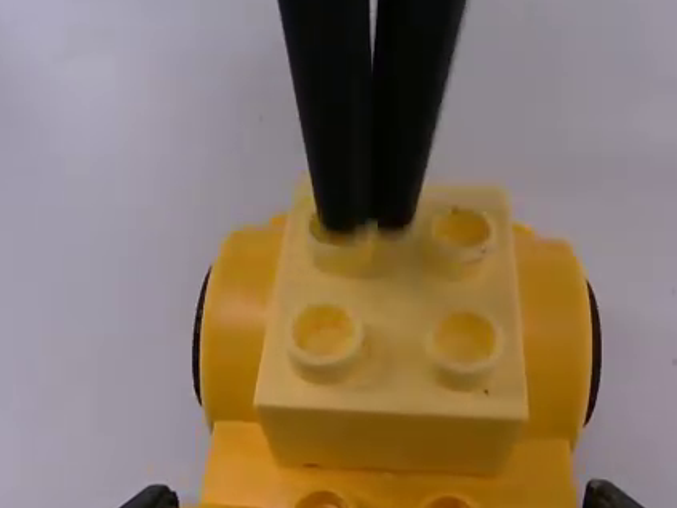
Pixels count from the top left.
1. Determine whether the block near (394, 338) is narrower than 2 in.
yes
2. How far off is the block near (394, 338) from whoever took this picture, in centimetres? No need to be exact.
8 cm
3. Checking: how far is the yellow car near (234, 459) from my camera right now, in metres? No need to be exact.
0.09 m
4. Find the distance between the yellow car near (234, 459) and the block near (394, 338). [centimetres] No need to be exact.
3 cm
